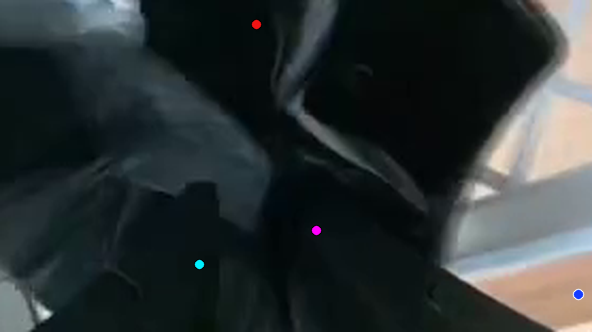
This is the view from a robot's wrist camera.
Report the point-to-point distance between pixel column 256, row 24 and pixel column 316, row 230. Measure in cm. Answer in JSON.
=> {"answer_cm": 3.9}
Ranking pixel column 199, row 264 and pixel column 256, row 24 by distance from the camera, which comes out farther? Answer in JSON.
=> {"answer": "pixel column 256, row 24"}
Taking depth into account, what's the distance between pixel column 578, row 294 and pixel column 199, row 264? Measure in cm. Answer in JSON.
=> {"answer_cm": 26.0}
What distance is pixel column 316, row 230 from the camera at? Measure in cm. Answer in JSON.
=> {"answer_cm": 9.2}
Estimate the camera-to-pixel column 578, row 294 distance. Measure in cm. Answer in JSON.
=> {"answer_cm": 30.5}
